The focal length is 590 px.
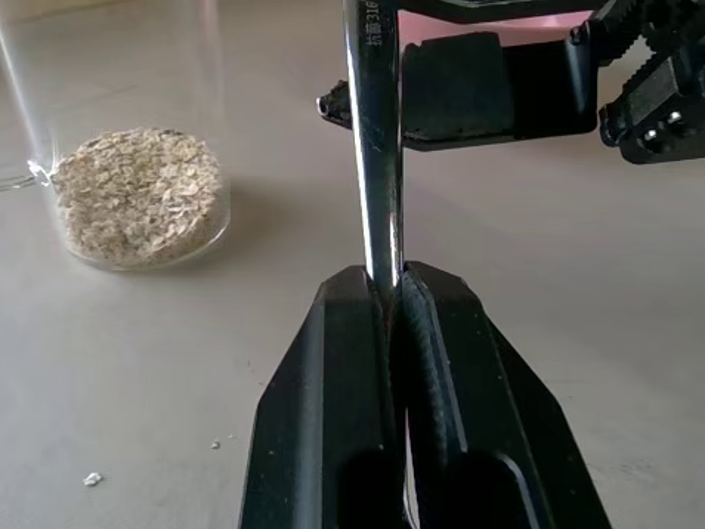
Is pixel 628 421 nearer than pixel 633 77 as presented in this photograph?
No

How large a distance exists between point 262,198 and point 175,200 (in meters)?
0.038

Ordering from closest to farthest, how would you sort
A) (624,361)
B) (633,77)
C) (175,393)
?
1. (633,77)
2. (175,393)
3. (624,361)

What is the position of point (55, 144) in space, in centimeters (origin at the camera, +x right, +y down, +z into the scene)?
(-10.2, -4.1, 19.3)

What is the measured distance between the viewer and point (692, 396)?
0.167 m

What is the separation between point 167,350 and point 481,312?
0.115 meters

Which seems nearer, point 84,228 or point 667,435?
point 667,435

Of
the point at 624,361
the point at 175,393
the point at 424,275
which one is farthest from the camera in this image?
the point at 624,361

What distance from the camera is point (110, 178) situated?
198mm

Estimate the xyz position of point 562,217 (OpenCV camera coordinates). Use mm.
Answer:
(80, -18, 225)

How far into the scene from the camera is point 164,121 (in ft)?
0.768

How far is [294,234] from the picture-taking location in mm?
210

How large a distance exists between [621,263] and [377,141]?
0.472 feet

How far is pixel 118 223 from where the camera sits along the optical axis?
19.1cm

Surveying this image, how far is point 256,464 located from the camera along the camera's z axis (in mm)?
63

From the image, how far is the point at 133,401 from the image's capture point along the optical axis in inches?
5.96

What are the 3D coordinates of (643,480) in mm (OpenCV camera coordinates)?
(71, 53, 146)

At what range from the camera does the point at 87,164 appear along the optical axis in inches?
7.75

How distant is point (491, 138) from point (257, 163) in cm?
12.0

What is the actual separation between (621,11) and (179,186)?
0.143 meters

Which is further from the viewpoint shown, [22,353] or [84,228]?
[84,228]

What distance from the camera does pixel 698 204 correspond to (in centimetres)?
23.9
